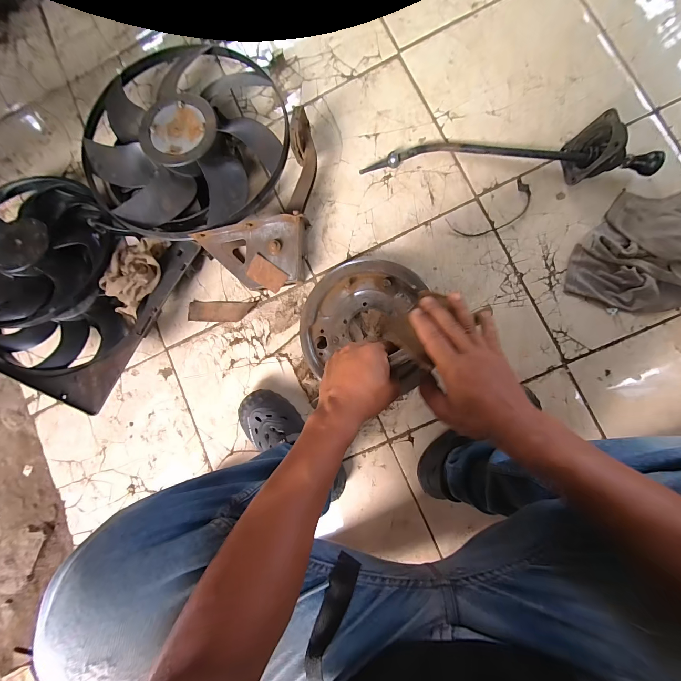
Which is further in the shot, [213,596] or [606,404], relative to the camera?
[606,404]

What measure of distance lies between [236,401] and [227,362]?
0.092 metres

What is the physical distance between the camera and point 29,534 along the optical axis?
0.671 m

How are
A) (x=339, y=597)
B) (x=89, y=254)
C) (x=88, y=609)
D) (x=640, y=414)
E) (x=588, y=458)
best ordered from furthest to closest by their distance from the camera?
(x=89, y=254) > (x=640, y=414) > (x=339, y=597) > (x=588, y=458) > (x=88, y=609)

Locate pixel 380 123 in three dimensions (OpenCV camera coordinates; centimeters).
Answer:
(9.0, -49.4, 66.8)

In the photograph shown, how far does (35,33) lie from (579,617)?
1.482m

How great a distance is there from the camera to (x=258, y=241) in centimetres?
62.0

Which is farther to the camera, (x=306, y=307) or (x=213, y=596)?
(x=306, y=307)

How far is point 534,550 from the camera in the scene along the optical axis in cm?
31.5

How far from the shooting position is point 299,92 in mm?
696

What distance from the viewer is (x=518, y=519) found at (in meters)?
0.363

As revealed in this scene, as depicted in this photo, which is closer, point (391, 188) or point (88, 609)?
point (88, 609)

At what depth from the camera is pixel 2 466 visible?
0.744 meters

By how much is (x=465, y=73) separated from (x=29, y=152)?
1.056 m

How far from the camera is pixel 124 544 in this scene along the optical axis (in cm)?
24.7

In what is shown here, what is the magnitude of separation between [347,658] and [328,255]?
2.100ft

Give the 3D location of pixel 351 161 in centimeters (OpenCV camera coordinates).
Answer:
(2.6, -41.5, 67.9)

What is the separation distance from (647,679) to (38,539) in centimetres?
105.1

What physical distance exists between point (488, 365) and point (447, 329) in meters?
0.053

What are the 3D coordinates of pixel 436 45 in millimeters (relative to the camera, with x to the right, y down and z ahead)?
(214, -656, 655)

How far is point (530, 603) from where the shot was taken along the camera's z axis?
0.289 metres

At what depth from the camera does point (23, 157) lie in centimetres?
72.8

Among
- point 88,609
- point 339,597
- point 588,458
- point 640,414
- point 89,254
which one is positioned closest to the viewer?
point 88,609
